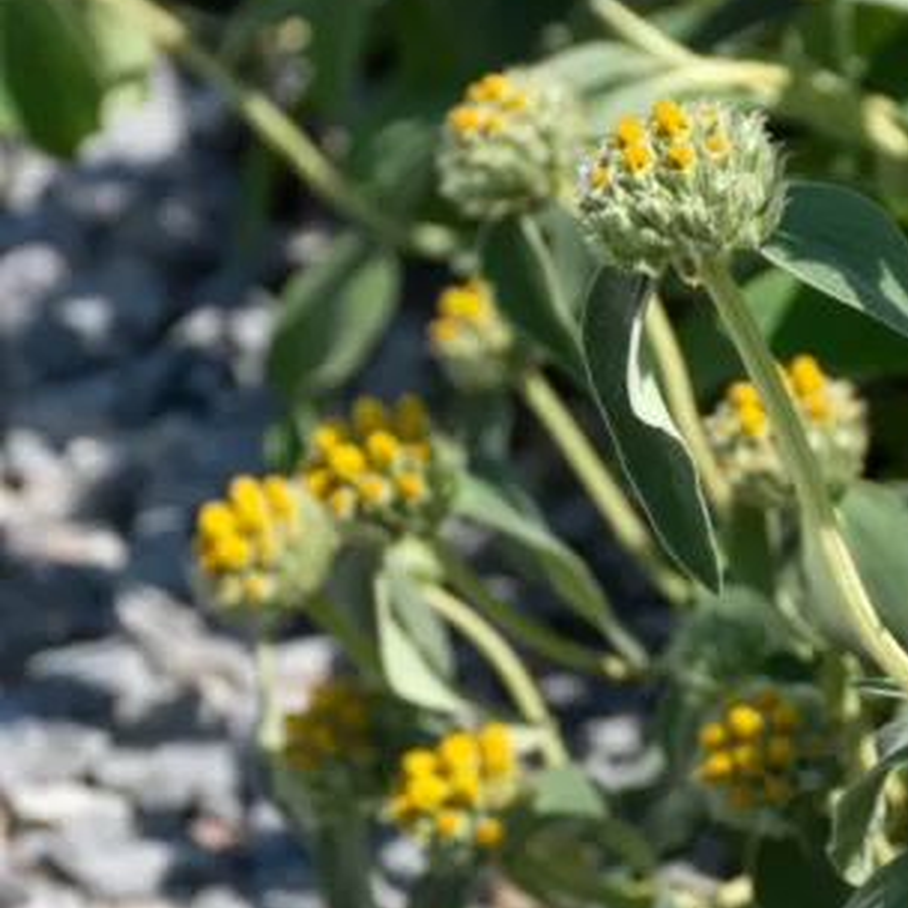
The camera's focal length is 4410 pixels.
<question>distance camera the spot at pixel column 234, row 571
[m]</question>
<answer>0.909 m.</answer>
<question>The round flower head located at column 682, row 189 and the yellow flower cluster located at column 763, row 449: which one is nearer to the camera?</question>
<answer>The round flower head.</answer>
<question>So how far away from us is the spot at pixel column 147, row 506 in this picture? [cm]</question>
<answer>125.9 cm.</answer>
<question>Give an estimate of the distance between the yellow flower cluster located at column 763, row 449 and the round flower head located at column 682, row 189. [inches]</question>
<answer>6.7 in.</answer>
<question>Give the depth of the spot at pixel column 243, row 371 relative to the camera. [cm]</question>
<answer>131.9 cm.</answer>
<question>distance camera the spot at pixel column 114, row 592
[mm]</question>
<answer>1224 mm.</answer>
